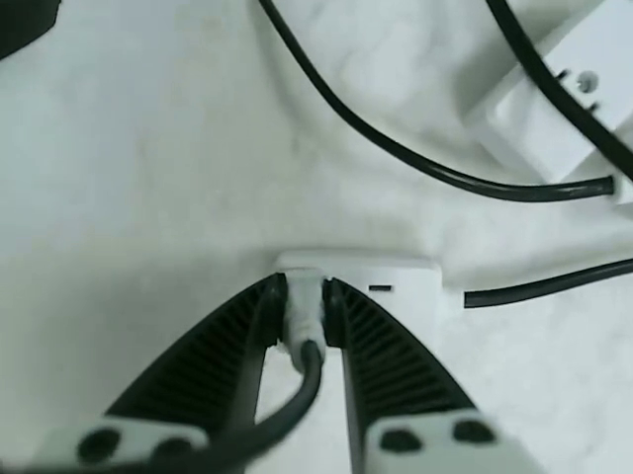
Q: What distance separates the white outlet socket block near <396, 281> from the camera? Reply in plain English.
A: The white outlet socket block near <396, 281> sits 0.147 m from the camera.
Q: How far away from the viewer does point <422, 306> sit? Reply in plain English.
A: The picture puts point <422, 306> at a depth of 0.147 m.
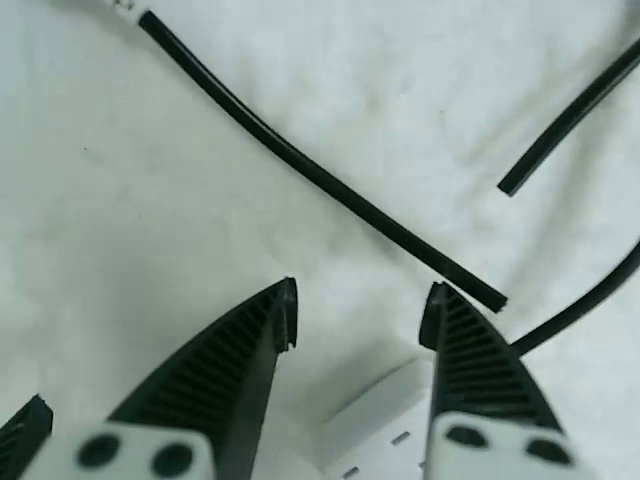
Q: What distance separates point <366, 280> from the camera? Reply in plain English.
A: Point <366, 280> sits 0.154 m from the camera.
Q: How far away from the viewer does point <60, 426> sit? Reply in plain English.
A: The picture puts point <60, 426> at a depth of 0.206 m.
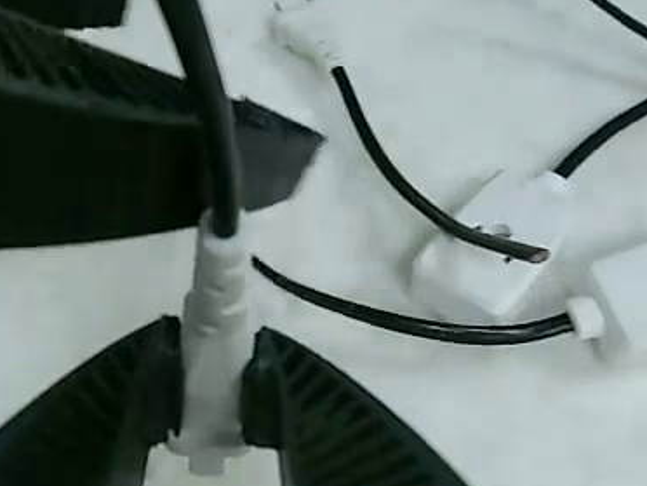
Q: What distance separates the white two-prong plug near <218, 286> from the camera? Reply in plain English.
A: The white two-prong plug near <218, 286> sits 0.115 m from the camera.
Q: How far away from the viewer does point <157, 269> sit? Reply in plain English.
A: The picture puts point <157, 269> at a depth of 0.266 m.
